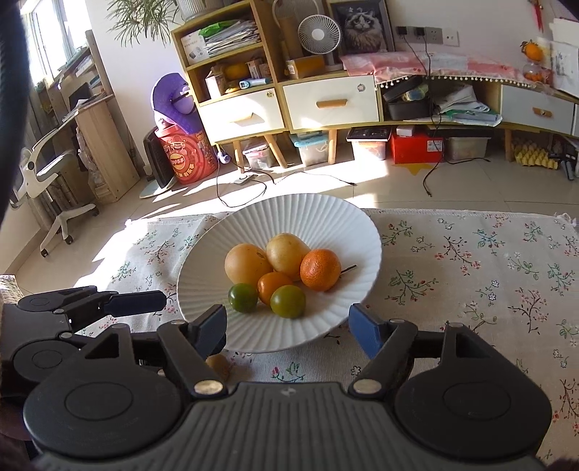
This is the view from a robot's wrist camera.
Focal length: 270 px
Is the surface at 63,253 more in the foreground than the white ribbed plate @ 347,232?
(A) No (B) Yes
A
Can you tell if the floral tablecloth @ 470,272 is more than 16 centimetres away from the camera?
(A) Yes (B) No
A
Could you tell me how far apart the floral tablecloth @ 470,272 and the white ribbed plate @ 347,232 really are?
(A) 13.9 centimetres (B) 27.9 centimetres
A
